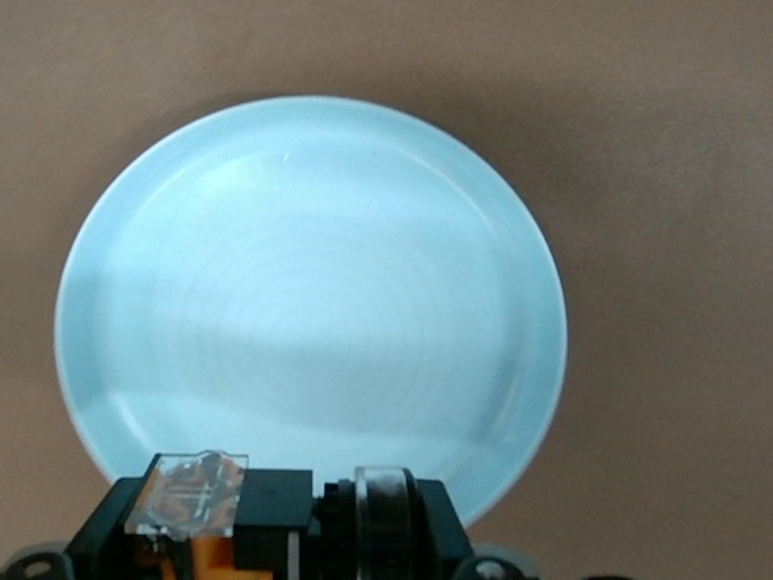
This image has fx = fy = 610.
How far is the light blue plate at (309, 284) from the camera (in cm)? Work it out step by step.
True size ≈ 17.9 cm
Opposite edges: (64, 269), (565, 329)
Size in pixels = √((565 − 64)² + (329 − 269)²) = 505 px
Depth = focal length × true size ÷ size in pixels = 610 × 17.9 ÷ 505 = 21.6 cm
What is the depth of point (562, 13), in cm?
20.2
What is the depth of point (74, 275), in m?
0.216
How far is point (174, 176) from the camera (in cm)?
21.2
